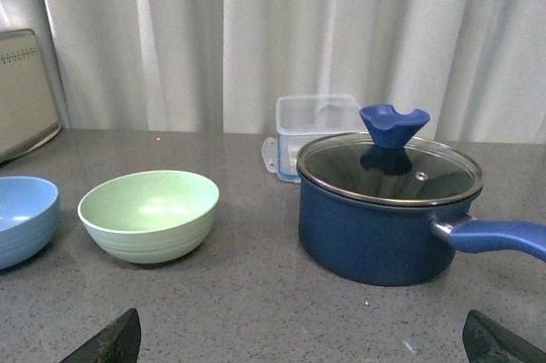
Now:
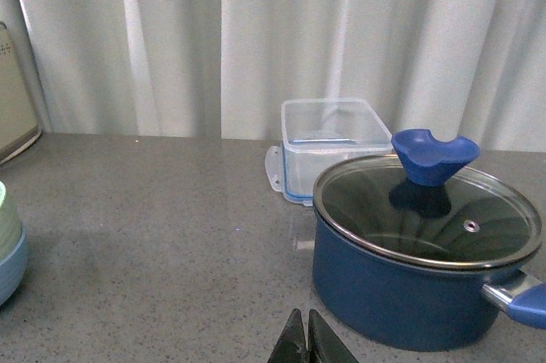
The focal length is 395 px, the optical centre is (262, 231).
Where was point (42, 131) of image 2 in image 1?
[62, 127]
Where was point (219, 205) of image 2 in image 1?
[220, 184]
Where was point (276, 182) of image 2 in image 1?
[271, 165]
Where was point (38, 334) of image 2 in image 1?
[67, 275]
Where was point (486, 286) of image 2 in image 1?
[433, 223]
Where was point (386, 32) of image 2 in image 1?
[370, 35]
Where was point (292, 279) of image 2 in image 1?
[282, 237]
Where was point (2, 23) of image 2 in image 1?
[31, 30]
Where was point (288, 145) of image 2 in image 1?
[281, 129]
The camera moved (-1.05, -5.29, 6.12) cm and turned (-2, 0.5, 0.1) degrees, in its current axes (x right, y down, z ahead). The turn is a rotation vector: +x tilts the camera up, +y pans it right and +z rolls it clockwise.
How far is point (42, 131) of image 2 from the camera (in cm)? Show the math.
Same point in image 1: (62, 127)
Lens distortion: small
With the camera's turn undone = (62, 127) rotated by (2, -0.5, -0.1) degrees = (55, 112)
Disparity in y = 112 − 131 = -19 px
Pixels from centre = 112 − 231 = -119 px
Depth = (focal length × move down − pixels from centre × move ahead) / disparity = (395 × (-5.29) − (-119) × 6.12) / (-19) = (-2089.55 − (-728.28)) / (-19) = -1361.27 / (-19) = 71.6 cm
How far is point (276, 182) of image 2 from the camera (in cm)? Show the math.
Same point in image 1: (271, 165)
Lens distortion: small
With the camera's turn undone = (271, 165) rotated by (2, -0.5, -0.1) degrees = (267, 151)
Disparity in y = 151 − 182 = -31 px
Pixels from centre = 151 − 231 = -80 px
Depth = (focal length × move down − pixels from centre × move ahead) / disparity = (395 × (-5.29) − (-80) × 6.12) / (-31) = (-2089.55 − (-489.6)) / (-31) = -1599.95 / (-31) = 51.6 cm
